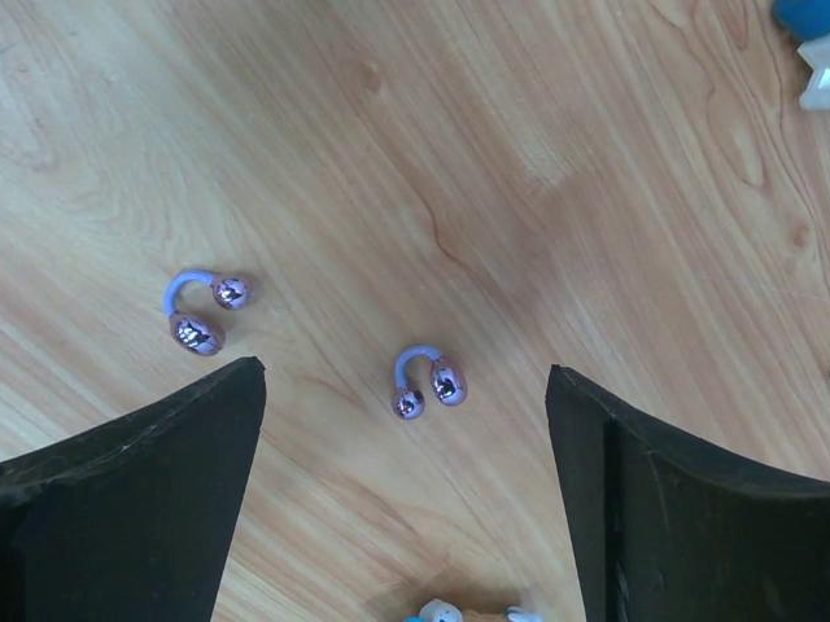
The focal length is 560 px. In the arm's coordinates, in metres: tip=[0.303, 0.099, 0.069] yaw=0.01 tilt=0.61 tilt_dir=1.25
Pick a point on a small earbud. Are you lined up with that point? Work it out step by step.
Small earbud: pixel (448, 381)
Spot straight below the gripper: (376, 312)
Offset right in the image ≈ 0.023 m
Offset up in the image ≈ -0.024 m
Image right, in the arm's axes = (cos(yaw), sin(yaw)) = (cos(0.01), sin(0.01)) = (1.000, 0.010)
Image up, in the arm's axes = (-sin(yaw), cos(yaw)) = (-0.010, 1.000)
Move = offset right · image right + offset up · image up = 0.023 · (1.000, 0.010) + (-0.024) · (-0.010, 1.000) = (0.023, -0.024) m
Target = tip + move = (0.303, 0.099) + (0.023, -0.024) = (0.326, 0.075) m
Distance to move = √(0.023² + (-0.024)²) = 0.033 m
Lined up (within 0.02 m)? 0.033 ≥ 0.02, so no
